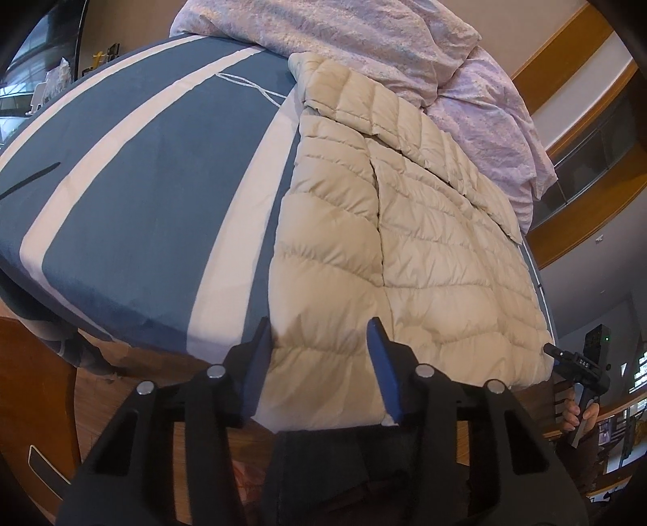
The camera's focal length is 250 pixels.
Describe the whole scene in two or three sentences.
A blue surface with white stripes, like a made bed, holds a cream quilted item laid out flat and a bunched-up pale pink patterned cloth behind it. The dark jaws of two grippers reach in from the bottom of the view. At the right, a hand is holding a black device.
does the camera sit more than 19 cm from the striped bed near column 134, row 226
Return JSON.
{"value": false}
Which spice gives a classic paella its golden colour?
Saffron
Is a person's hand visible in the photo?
Yes, at the right
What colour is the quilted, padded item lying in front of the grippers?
Cream
